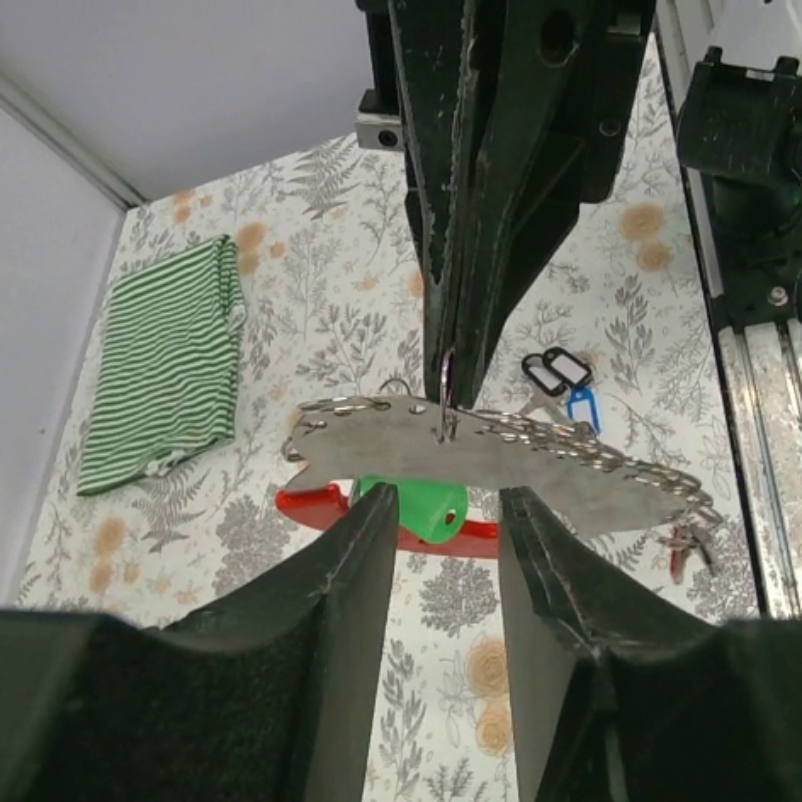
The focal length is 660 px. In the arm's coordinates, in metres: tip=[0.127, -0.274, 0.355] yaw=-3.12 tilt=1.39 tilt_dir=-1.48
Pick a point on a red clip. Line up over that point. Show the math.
Red clip: pixel (316, 508)
Where the gripper would land: (640, 682)
Gap right in the picture ≈ -0.060 m
Gap up in the picture ≈ 0.020 m
Picture right, in the arm's axes = (cos(yaw), sin(yaw)) = (cos(-3.12), sin(-3.12)) = (-1.000, -0.022)
Picture up, in the arm's axes = (-sin(yaw), cos(yaw)) = (0.022, -1.000)
Move = gap right × picture right + gap up × picture up = -0.060 × (-1.000, -0.022) + 0.020 × (0.022, -1.000) = (0.060, -0.019) m
New position = tip + move = (0.127, -0.274) + (0.060, -0.019) = (0.187, -0.293) m
Distance to move = √(0.060² + (-0.019)²) = 0.063 m
Lined up before moving (within 0.02 m)? 0.063 ≥ 0.02, so no
